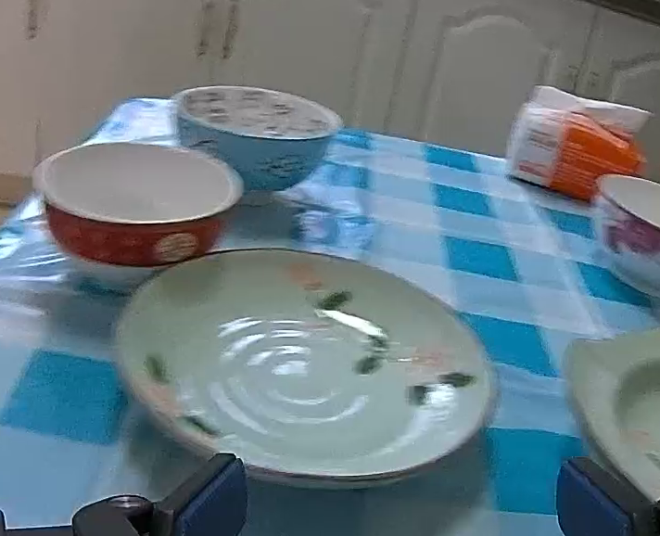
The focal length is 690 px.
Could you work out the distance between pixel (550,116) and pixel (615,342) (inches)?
That's roughly 14 inches.
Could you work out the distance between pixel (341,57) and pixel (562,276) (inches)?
That's roughly 39 inches.
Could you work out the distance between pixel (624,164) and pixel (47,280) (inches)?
That's roughly 19 inches.
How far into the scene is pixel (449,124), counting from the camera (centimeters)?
Maybe 140 centimeters.
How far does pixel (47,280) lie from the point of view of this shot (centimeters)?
Looks like 34 centimeters.
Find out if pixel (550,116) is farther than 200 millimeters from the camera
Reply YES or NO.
YES.
